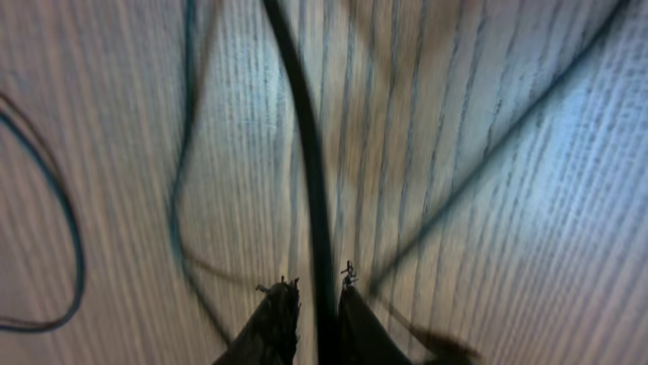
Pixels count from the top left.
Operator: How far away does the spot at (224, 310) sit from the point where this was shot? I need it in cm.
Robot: 19 centimeters
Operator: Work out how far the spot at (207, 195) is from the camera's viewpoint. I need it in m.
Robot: 0.16 meters
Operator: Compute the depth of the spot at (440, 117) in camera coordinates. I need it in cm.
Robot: 13 centimeters
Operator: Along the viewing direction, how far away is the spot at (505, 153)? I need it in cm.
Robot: 13 centimeters
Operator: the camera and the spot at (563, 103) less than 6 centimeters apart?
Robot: no
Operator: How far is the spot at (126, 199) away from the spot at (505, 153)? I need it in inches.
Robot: 7 inches
